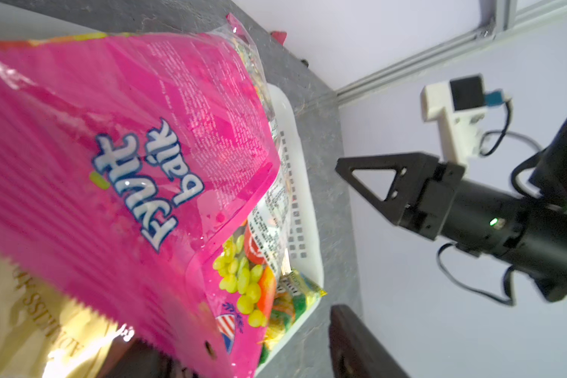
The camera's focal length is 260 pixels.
Please give the horizontal and the vertical move that line up the jaws with the gold bag at (3, 324). (in metres) Tell me briefly. Answer: About 0.109 meters left and 0.018 meters down.
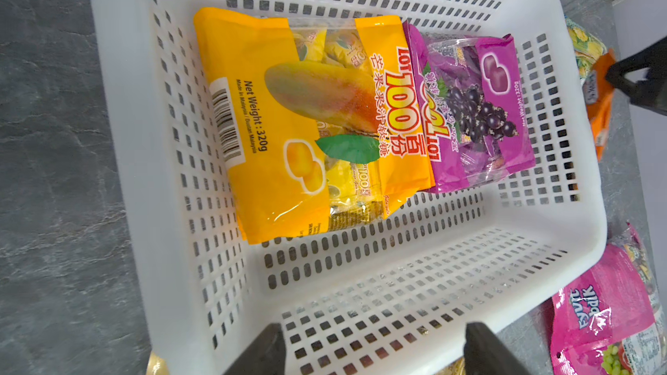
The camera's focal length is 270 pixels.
Please give the horizontal and the vertical move that line up the jaws with the yellow mango candy bag at (274, 118). (in metres) Tell me briefly. Answer: About 0.059 meters left and 0.044 meters up.
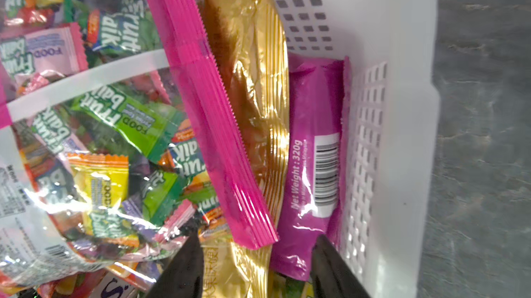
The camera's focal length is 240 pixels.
Please give the horizontal and the vertical move that line up the jaws with the gold bag at (251, 55). (in metres) Tell me briefly. Answer: About 0.002 meters left and 0.059 meters up.
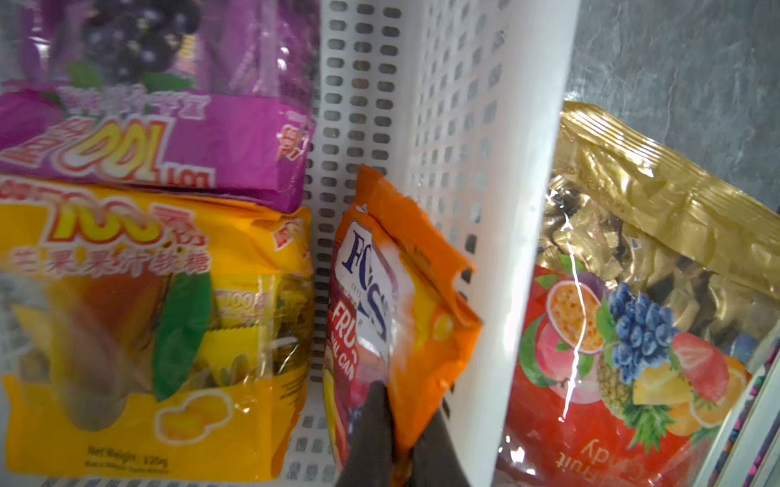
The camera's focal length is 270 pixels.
Please give the horizontal and the vertical move that line up the jaws with the mid-sized yellow candy bag at (148, 315). (in metres) Tell me briefly. Answer: About 0.109 meters left and 0.005 meters up.
